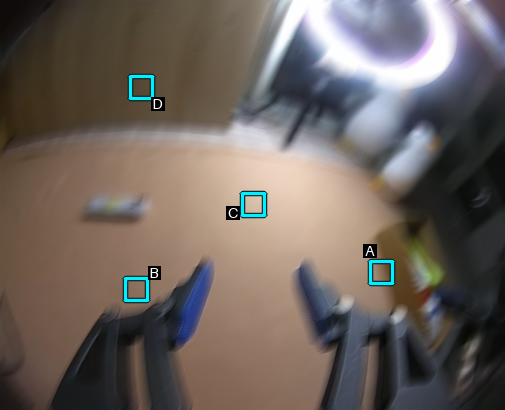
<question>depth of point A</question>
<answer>approx. 272 millimeters</answer>
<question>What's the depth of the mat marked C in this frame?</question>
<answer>approx. 262 millimeters</answer>
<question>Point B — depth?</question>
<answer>approx. 162 millimeters</answer>
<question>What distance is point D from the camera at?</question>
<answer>approx. 230 millimeters</answer>
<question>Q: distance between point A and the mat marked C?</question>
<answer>approx. 249 millimeters</answer>
